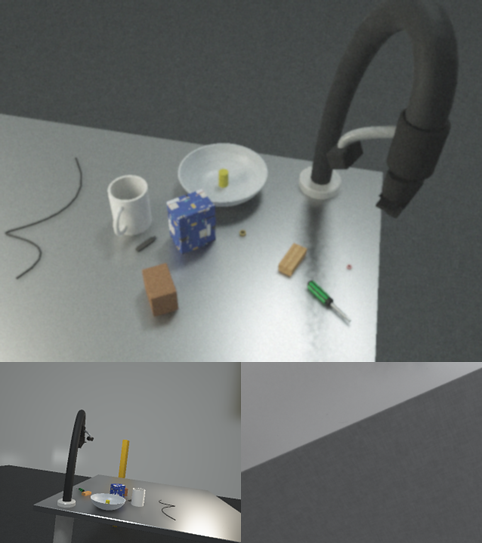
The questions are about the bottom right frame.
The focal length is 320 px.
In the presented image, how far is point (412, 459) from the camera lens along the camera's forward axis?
3.915ft

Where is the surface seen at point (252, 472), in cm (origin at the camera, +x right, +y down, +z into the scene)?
(-42.9, 7.8, 126.0)

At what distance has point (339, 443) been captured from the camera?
1.185 m

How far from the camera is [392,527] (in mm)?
1330

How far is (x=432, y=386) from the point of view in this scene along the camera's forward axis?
0.344 m

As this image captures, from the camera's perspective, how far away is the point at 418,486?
1240 millimetres

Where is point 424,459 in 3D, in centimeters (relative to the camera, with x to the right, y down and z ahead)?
(23.5, 2.7, 119.0)

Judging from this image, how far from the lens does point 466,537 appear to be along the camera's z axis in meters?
1.329

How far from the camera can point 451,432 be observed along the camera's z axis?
1.139 metres

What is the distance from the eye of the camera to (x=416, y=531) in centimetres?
133.1

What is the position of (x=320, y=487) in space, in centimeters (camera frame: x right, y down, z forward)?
(-16.2, 14.2, 127.0)

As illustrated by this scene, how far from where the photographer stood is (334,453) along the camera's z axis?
1.204 metres
